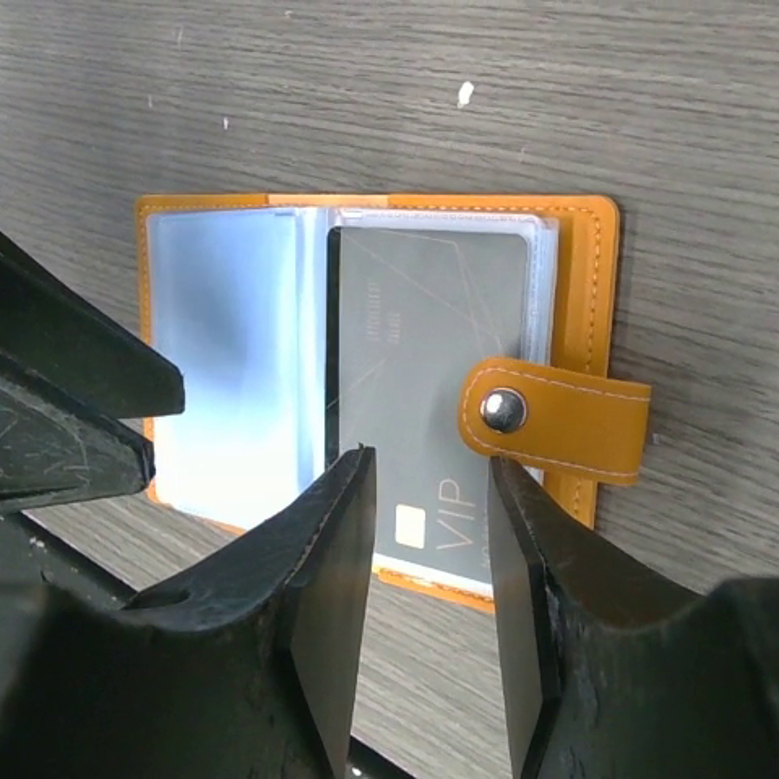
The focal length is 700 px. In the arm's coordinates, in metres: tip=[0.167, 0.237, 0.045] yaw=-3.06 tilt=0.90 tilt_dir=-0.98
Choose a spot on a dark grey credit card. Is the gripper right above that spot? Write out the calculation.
Dark grey credit card: pixel (429, 375)
Spot straight below the gripper: (477, 451)
Gap right in the image ≈ -0.014 m
Gap up in the image ≈ 0.018 m
Image right, in the arm's axes = (cos(yaw), sin(yaw)) = (cos(-3.06), sin(-3.06)) = (-0.997, -0.082)
Image up, in the arm's axes = (-sin(yaw), cos(yaw)) = (0.082, -0.997)
Move = gap right × image right + gap up × image up = -0.014 × (-0.997, -0.082) + 0.018 × (0.082, -0.997) = (0.015, -0.017) m
Target = tip + move = (0.167, 0.237) + (0.015, -0.017) = (0.182, 0.220) m
Length of the move = √(0.015² + (-0.017)²) = 0.023 m
Lined up (within 0.02 m)? 0.023 ≥ 0.02, so no
